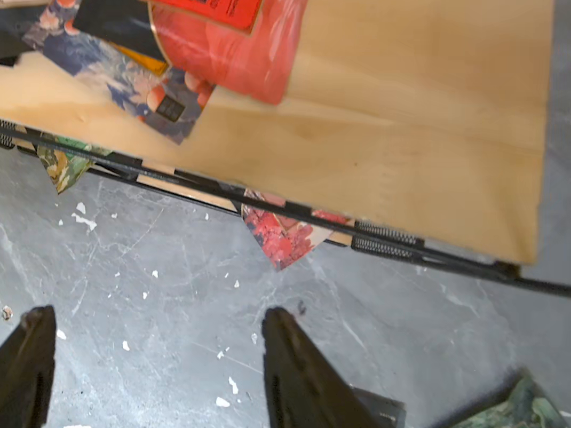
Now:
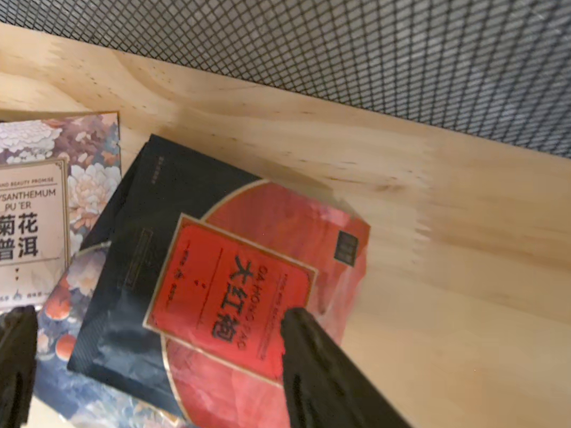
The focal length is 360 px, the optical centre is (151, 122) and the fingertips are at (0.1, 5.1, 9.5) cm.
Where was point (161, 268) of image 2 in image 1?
out of view
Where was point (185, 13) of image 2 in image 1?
out of view
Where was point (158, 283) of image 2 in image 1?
out of view
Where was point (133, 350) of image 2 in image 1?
[125, 16]
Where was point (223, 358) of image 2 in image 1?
[199, 14]
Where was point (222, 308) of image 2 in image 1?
out of view
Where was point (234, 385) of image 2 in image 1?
[208, 35]
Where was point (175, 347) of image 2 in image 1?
[159, 10]
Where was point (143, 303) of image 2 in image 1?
out of view
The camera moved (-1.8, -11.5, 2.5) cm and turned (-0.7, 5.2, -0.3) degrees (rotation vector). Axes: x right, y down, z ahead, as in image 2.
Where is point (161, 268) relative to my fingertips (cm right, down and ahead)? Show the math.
In image 1: out of view, so can't triangulate
Depth by eye ~ 12.7 cm
Right of the camera ~ 0.4 cm
Down from the camera ~ 4.8 cm
Offset = (right, down, depth) - fingertips = (0.4, 4.8, 12.7) - (0.1, 5.1, 9.5) = (0.3, -0.3, 3.2) cm
Between the fingers? no
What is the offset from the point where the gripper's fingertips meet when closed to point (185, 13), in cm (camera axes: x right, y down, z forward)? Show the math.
In image 1: out of view, so can't triangulate
Depth by eye ~ 12.0 cm
Right of the camera ~ 1.2 cm
Down from the camera ~ -3.4 cm
Offset = (right, down, depth) - fingertips = (1.2, -3.4, 12.0) - (0.1, 5.1, 9.5) = (1.1, -8.5, 2.5) cm
Between the fingers? no
